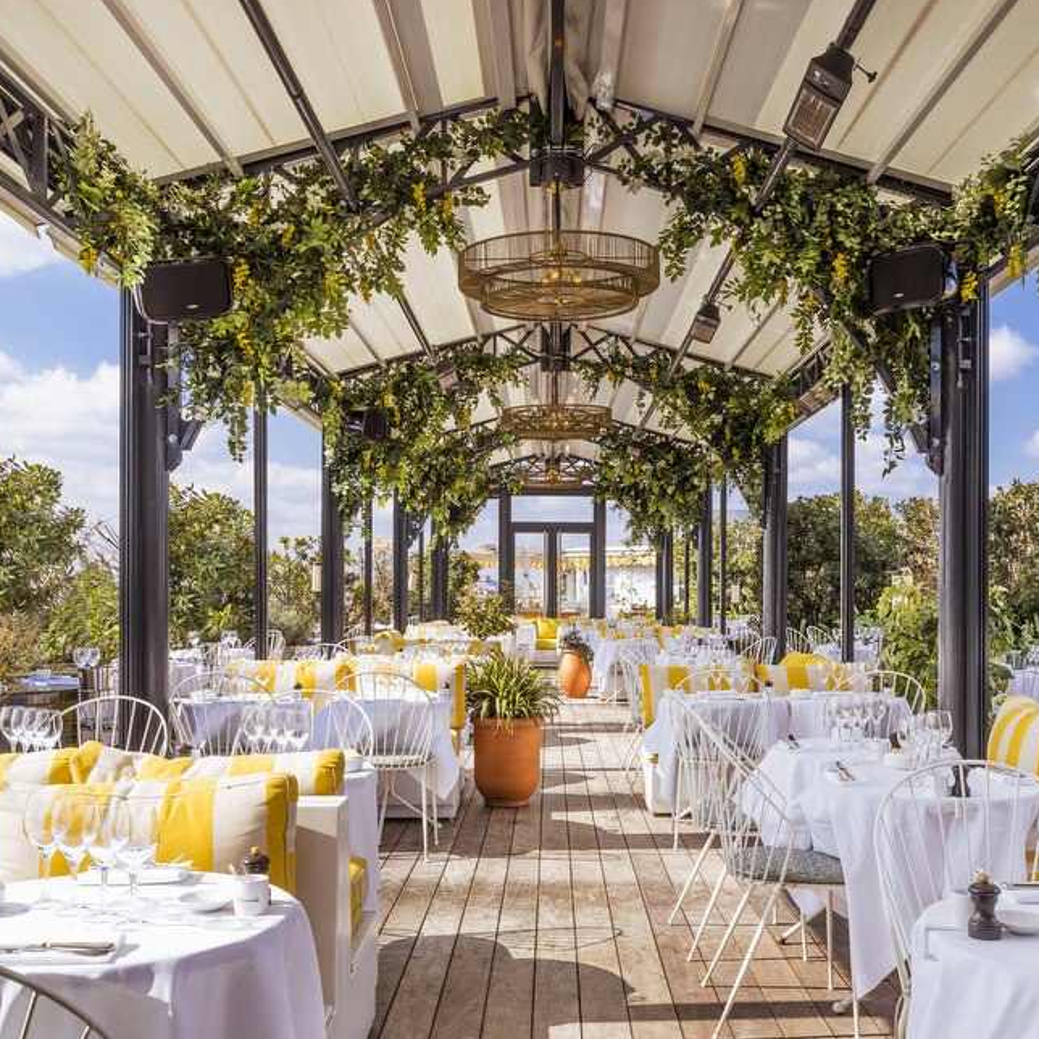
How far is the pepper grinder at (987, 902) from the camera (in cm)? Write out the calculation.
Opposite edges: (985, 873), (985, 940)
Physical size: about 13.7 cm
Apparent size = 940 - 873 = 67 px
Focal length: about 1070 px
Distance = focal length * physical size / apparent size = 1070 * 13.7 / 67 = 218.8 cm
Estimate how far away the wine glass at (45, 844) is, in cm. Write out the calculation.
Opposite edges: (58, 796), (40, 899)
Physical size: about 22.4 cm
Apparent size = sqrt((58 - 40)^2 + (899 - 796)^2) = 105 px
Distance = focal length * physical size / apparent size = 1070 * 22.4 / 105 = 228.3 cm
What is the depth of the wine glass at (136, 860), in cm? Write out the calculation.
Opposite edges: (145, 805), (132, 907)
Physical size: about 21.9 cm
Apparent size = sqrt((145 - 132)^2 + (907 - 805)^2) = 103 px
Distance = focal length * physical size / apparent size = 1070 * 21.9 / 103 = 227.5 cm
